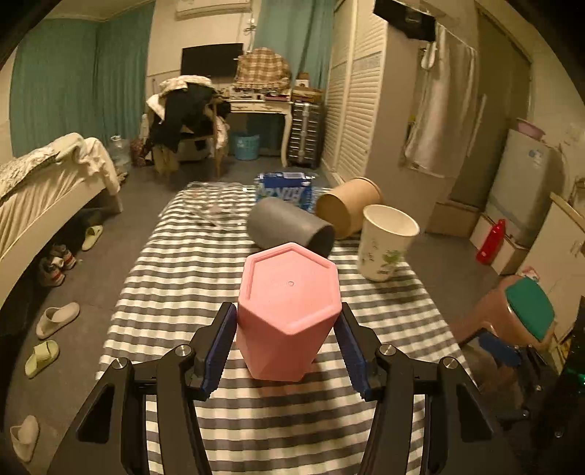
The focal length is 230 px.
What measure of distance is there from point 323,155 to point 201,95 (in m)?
1.47

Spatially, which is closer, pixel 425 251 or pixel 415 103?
pixel 415 103

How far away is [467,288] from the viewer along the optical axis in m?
1.02

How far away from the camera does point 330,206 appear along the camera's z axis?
325mm

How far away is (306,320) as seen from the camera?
9.9cm

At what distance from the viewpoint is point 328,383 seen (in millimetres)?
172

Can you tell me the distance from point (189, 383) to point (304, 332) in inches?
2.17

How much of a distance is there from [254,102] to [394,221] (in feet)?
7.07

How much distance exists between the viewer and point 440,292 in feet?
3.24

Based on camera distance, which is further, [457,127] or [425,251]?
[425,251]

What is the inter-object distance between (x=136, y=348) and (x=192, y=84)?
1683 millimetres

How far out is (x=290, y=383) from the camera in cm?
17.1

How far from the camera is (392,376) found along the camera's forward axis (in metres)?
0.06

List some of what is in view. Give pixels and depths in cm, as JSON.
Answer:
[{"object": "pink hexagonal cup", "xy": [289, 311], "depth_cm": 10.3}]

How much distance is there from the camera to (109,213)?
130.2 centimetres

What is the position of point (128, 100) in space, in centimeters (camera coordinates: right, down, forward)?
(-212.5, -203.7, 198.0)

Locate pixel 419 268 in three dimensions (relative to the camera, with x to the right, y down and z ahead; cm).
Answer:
(77.6, 10.7, 113.2)

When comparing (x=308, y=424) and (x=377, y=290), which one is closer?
(x=308, y=424)
